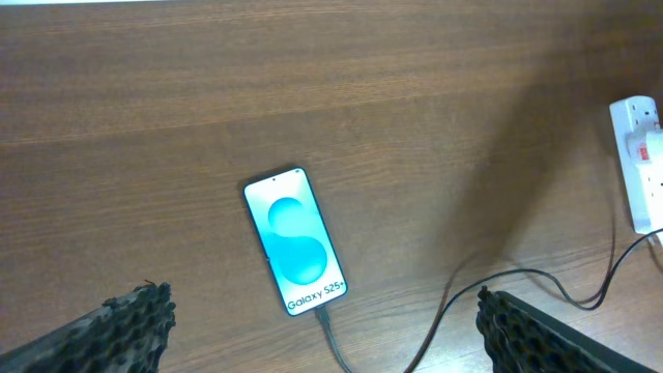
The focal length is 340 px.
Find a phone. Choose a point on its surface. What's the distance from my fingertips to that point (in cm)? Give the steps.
Where the fingertips would meet: pixel (328, 306), depth ~ 9.5 cm
Phone: pixel (286, 216), depth ~ 38.5 cm
Forward = object depth - fingertip depth = 38.5 - 9.5 = 29.0 cm
Right of the fingertips ~ -5.1 cm
Down from the fingertips ~ -0.1 cm
Distance = sqrt(forward**2 + right**2 + down**2) = sqrt(29.0**2 + (-5.1)**2 + (-0.1)**2) = 29.4 cm
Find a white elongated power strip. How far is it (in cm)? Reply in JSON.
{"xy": [634, 112], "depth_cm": 49.9}
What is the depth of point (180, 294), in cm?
36.1
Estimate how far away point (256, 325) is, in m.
0.375
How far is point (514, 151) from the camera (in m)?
0.473
